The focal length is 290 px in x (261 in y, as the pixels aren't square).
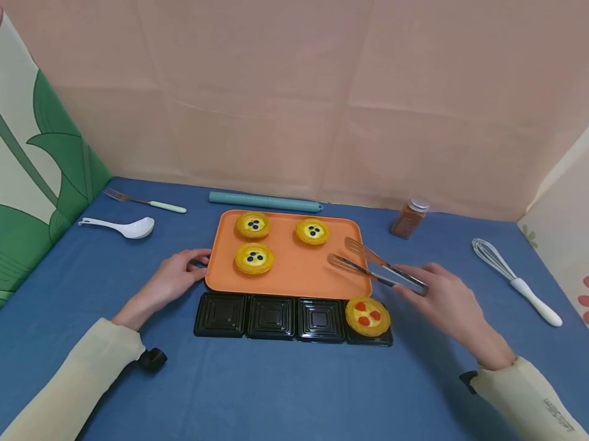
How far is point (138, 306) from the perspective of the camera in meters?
0.386

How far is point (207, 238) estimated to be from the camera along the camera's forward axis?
611 mm

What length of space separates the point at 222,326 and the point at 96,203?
423mm

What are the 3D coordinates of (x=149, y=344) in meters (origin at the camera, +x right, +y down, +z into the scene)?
(-0.225, 0.213, 0.443)

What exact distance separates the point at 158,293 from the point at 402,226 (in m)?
0.505

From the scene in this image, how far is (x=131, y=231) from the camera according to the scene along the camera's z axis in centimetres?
55.9

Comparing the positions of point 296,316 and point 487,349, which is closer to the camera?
point 487,349

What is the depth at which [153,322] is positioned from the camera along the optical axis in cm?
46.5

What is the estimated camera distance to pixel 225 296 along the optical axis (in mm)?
503

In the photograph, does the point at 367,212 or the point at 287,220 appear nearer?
the point at 287,220

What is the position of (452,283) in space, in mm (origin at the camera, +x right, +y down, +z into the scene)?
(225, 101, 426)

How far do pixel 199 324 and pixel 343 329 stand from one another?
0.237m

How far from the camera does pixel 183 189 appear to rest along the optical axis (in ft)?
2.277

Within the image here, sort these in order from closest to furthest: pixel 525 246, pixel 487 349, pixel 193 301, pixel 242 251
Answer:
1. pixel 487 349
2. pixel 193 301
3. pixel 242 251
4. pixel 525 246

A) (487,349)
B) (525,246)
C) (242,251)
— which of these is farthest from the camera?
(525,246)

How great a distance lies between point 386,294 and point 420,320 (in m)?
0.071

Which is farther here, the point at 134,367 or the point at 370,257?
the point at 370,257

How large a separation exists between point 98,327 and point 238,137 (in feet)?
1.401

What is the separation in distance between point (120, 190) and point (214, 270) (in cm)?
34.0

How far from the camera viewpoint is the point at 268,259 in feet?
1.775

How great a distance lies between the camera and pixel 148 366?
38.3 cm

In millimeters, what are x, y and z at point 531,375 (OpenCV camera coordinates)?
(272, 197, 347)

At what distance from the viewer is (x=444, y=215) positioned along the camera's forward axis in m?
0.735
